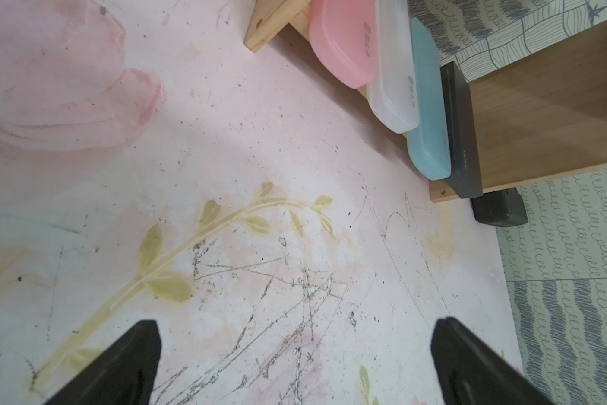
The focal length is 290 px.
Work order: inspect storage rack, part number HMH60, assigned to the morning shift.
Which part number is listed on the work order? HMH60
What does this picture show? A gripper's two dark fingers are over a worn, scratched floral surface, with pink, white, blue and black flat items in a wooden rack near the top right.
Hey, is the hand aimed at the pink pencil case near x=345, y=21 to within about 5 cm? no
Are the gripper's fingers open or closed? Open
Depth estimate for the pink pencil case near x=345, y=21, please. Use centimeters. 25.2 cm
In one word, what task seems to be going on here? Organizing
